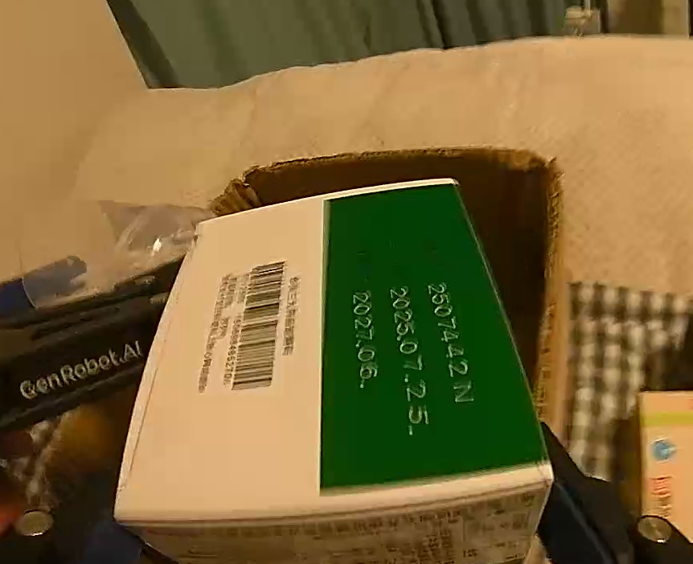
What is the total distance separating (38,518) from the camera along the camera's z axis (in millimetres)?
72

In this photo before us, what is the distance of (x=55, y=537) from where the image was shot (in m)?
0.069

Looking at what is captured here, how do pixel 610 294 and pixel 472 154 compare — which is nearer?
pixel 472 154

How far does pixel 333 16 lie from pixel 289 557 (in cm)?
176.0

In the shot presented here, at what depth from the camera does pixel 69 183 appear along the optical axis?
819 mm

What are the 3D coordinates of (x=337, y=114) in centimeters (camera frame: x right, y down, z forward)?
(-1.1, -19.8, 56.6)

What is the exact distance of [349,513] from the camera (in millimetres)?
73

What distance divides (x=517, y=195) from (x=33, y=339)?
0.250 metres

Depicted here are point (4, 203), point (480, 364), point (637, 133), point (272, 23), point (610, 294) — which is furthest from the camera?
point (272, 23)

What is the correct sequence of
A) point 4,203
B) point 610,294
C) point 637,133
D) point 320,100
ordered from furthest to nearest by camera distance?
point 4,203
point 320,100
point 637,133
point 610,294

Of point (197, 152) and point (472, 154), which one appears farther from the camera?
point (197, 152)

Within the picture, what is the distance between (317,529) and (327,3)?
174.9cm

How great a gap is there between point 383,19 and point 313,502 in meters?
2.139

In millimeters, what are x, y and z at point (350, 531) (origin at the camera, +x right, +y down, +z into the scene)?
(1, 42, 77)

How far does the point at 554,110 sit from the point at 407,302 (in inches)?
16.34

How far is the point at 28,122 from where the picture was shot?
28.41 inches

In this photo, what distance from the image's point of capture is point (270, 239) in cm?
13.0

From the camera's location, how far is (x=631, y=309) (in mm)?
320

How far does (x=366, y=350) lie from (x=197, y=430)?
0.118 ft

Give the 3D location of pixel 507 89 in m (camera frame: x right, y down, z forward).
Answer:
(0.172, -0.205, 0.483)

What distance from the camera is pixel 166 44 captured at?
0.987 meters

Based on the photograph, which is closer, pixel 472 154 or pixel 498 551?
pixel 498 551

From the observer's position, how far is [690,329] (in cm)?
26.0
